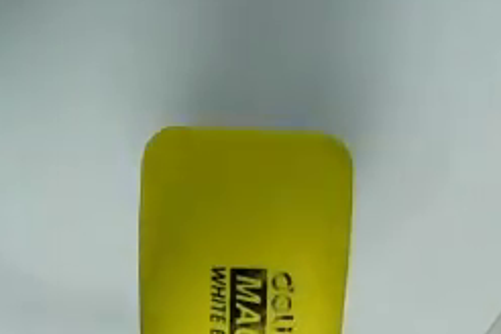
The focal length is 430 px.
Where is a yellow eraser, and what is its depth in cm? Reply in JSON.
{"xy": [247, 208], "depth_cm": 8.8}
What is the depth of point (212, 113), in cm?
22.2
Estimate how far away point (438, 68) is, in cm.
22.3
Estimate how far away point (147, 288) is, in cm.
8.6
